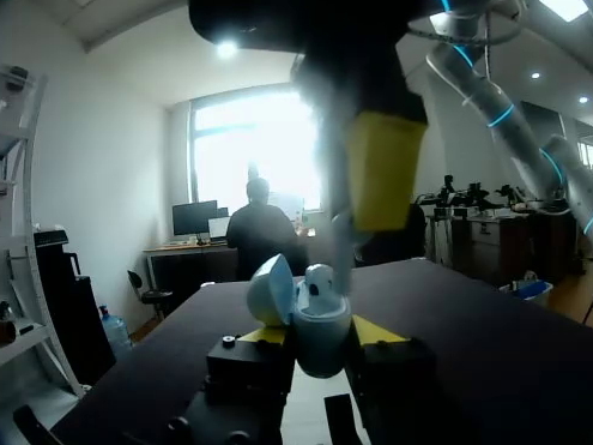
Q1. what depth is pixel (x=180, y=199) at
Use cm. Digits only.
A1. 284.0

Q2. camera-to-pixel (x=227, y=136) minus camera-to-pixel (x=318, y=70), in cm? Digits only.
A2. 272.0

Q3. Depth to the white earbud located at (x=319, y=280), please. Use cm. Digits only.
A3. 10.7

Q4. Depth of pixel (x=388, y=302) from the viewer, in cm? Digits only.
A4. 43.4

Q5. What distance is pixel (x=318, y=37) from the camera at, in cm? Digits only.
A5. 10.0

Q6. Pixel (x=267, y=84) is it farther from camera than pixel (x=454, y=341)?
A6. yes

